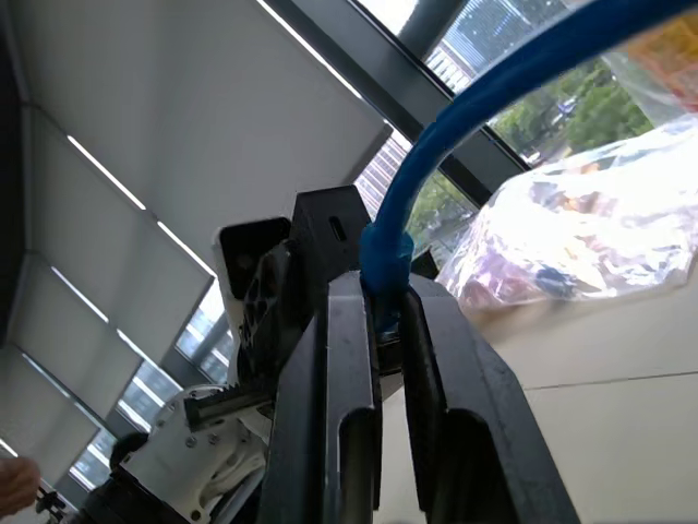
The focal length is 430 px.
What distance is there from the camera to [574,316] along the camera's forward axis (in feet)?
1.278

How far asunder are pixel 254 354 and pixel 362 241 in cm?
11.0

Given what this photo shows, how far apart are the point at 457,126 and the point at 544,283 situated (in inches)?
16.03

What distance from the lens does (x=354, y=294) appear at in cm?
8.2

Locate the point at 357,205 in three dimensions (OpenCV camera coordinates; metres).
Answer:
(0.005, -0.020, 0.152)

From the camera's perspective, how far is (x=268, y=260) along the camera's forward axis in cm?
16.3

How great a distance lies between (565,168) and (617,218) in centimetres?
12.9

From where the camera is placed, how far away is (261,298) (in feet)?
0.551

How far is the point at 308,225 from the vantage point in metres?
0.143

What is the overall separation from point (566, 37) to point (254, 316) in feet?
0.479

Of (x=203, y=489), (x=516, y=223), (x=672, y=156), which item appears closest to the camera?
(x=203, y=489)

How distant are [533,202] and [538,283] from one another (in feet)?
0.414

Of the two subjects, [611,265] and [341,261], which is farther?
[611,265]

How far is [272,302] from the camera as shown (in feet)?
0.512

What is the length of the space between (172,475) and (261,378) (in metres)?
0.101

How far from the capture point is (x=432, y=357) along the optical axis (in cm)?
6.8

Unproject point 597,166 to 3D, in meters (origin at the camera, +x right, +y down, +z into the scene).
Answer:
(0.268, -0.100, 0.451)

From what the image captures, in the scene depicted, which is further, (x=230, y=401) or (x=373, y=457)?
(x=230, y=401)

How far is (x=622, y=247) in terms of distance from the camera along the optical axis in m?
0.371

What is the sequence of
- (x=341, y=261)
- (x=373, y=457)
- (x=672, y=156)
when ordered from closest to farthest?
(x=373, y=457), (x=341, y=261), (x=672, y=156)

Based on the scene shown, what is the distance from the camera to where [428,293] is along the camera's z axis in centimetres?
8.3

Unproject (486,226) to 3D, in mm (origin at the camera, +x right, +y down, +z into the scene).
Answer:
(185, -45, 556)

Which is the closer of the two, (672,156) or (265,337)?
(265,337)
